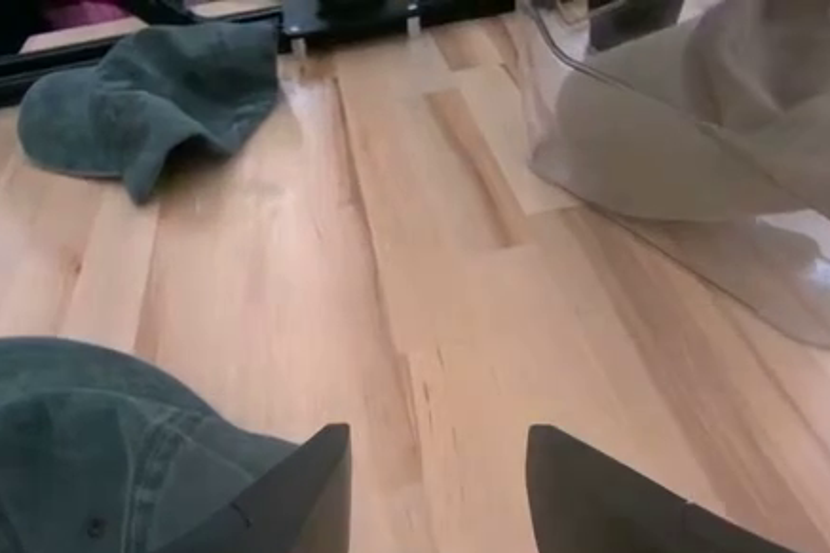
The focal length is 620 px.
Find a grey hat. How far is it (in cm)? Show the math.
Position in the image: (177, 92)
Edge pixels: (40, 165), (275, 50)
Span in pixels = √((275 − 40)² + (165 − 50)²) = 262 px
Physical span ≈ 19.6 cm
Depth = focal length × physical span ÷ span in pixels = 620 × 19.6 ÷ 262 = 46.4 cm
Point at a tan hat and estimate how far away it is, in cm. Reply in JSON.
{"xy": [794, 105], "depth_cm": 25.3}
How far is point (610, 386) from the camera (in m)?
0.275
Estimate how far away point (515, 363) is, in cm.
28.9
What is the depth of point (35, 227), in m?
0.411
